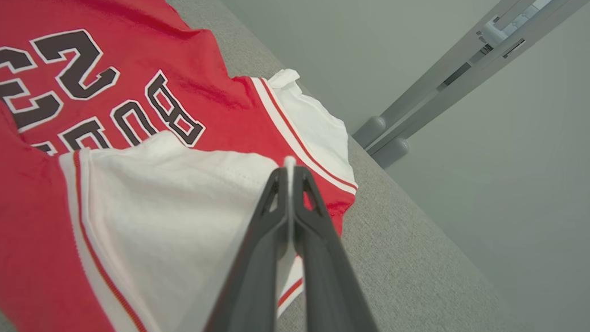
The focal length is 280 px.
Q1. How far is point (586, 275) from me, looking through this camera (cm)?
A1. about 52.8 cm

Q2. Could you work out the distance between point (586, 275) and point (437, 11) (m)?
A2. about 0.552 m

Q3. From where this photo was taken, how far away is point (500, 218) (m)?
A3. about 0.573 m

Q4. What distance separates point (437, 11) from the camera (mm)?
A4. about 463 mm

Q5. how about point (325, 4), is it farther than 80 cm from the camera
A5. no

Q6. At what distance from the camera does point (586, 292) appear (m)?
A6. about 0.541 m

